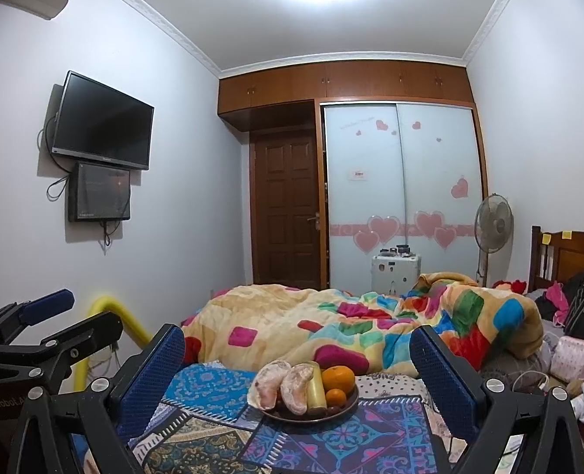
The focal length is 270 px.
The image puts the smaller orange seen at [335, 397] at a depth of 39 centimeters.
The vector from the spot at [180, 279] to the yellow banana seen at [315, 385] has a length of 178 centimeters.
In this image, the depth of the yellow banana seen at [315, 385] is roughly 40 centimeters.
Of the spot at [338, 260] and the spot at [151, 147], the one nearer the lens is the spot at [151, 147].
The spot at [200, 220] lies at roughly 227 centimeters from the camera.
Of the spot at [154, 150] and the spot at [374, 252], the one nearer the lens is the spot at [154, 150].
